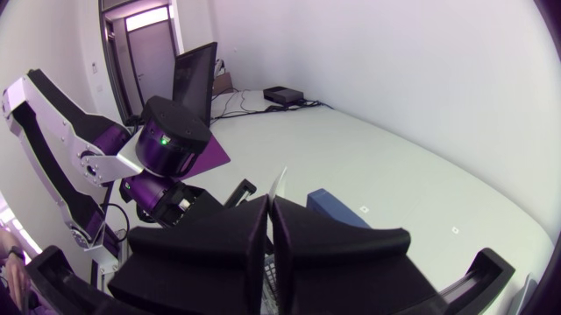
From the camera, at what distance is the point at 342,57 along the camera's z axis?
747 millimetres

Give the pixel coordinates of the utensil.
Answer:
(279,181)

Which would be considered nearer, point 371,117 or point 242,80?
point 371,117

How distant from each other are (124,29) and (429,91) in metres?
4.657

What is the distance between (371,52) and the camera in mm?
614

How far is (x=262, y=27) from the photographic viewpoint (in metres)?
1.189

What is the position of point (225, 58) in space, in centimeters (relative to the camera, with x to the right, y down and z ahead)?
(-53.2, -101.6, 206.5)

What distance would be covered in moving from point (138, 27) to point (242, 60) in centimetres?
311.3

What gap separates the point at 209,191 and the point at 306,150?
0.312 metres

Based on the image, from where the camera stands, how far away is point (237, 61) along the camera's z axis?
69.69 inches

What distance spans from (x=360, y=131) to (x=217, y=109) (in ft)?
2.566

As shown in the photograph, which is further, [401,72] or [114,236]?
[401,72]

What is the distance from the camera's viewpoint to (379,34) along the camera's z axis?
0.544 meters

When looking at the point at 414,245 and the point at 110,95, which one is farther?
the point at 110,95

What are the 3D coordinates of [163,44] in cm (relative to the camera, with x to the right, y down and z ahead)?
(-216.7, -205.7, 314.7)

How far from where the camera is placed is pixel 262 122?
861 mm

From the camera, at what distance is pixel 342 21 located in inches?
25.89

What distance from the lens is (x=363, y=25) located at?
58.6 cm
